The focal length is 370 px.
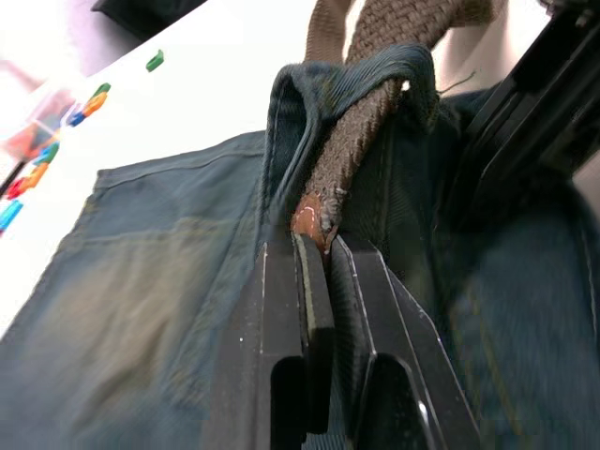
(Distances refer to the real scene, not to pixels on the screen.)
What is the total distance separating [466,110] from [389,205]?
0.07 metres

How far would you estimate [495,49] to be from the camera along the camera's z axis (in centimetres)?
19.0

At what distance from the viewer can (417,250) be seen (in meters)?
0.12

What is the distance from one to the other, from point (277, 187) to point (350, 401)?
0.07 metres

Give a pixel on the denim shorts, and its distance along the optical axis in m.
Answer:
[122, 309], 0.230 m

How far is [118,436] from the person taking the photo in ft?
0.54

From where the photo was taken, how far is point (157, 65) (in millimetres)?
543

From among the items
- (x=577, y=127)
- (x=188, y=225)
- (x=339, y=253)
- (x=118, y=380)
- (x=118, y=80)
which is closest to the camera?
(x=339, y=253)

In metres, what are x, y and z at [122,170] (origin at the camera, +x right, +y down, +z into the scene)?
(-0.171, -0.054, 0.362)

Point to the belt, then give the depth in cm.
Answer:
(361,142), 10.3 cm

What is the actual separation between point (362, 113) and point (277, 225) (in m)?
0.04

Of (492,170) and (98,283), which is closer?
(492,170)

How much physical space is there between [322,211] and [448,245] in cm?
6.1

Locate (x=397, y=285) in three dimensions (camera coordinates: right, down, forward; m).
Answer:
(0.019, 0.012, 0.070)

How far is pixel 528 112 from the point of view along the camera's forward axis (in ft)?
0.36

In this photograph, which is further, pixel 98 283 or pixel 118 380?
pixel 98 283

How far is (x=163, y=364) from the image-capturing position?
17.9 centimetres

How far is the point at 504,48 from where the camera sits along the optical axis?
0.19 m

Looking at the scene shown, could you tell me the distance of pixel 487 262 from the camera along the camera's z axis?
124mm
